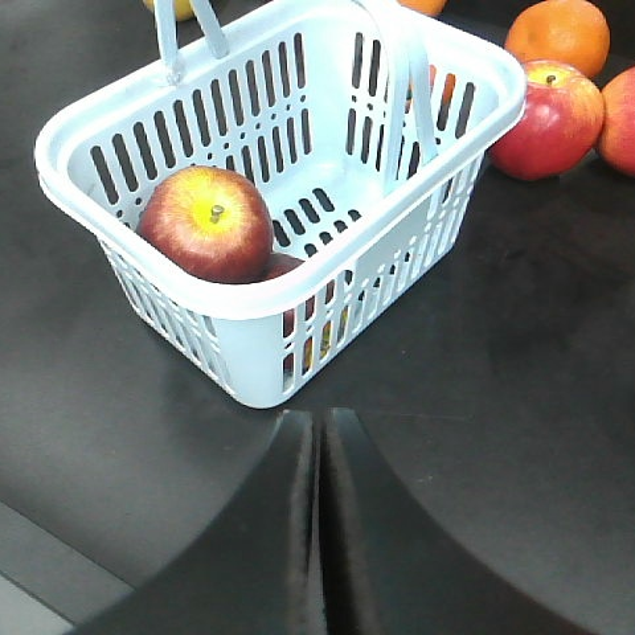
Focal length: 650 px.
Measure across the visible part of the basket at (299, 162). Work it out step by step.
True size ≈ 22.5 cm
Endpoints: (158, 35), (422, 273)
Size in pixels = √((422 - 158)² + (273 - 35)²) = 355 px
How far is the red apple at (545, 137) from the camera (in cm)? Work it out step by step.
True size ≈ 9.1 cm
Endpoints: (529, 180), (573, 67)
Size in pixels = √((573 - 529)² + (180 - 67)²) = 121 px
Distance from the camera = focal length · true size / size in pixels = 650 · 9.1 / 121 = 48.9 cm
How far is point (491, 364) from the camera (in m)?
0.44
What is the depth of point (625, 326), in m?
0.47
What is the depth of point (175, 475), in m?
0.40
